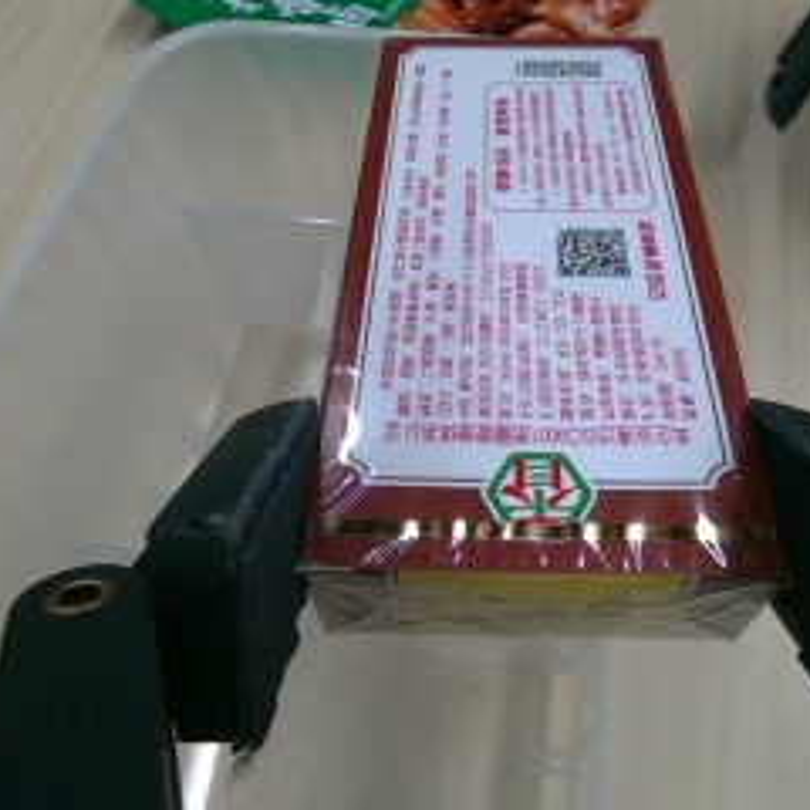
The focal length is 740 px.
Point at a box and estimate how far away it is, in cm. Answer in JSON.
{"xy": [541, 491], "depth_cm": 8.3}
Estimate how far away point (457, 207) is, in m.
0.110
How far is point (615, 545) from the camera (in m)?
0.079
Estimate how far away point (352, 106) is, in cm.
21.4
